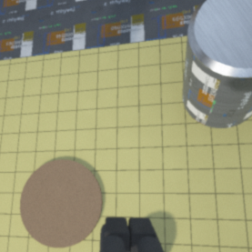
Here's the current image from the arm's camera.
<question>Which is farther away in this picture, the coaster at (61, 204) or the can at (240, 50)?</question>
<answer>coaster</answer>
<question>From the camera, how far is pixel (190, 62) (centimeters)? Number only.</question>
<answer>21.9</answer>
<question>what is distance of pixel (133, 144) to the camera
In centimeters, please. Number only.</question>
<answer>29.9</answer>
<question>How far into the scene is pixel (196, 171), counting from the camera (centimeters)? Number only.</question>
<answer>28.0</answer>
<question>Order pixel (7, 14) and pixel (53, 170) by distance to the camera: which is closest?</question>
<answer>pixel (53, 170)</answer>
<question>Checking: how far is the can at (240, 50) from pixel (53, 170) (centimeters)? Number only.</question>
<answer>21.0</answer>
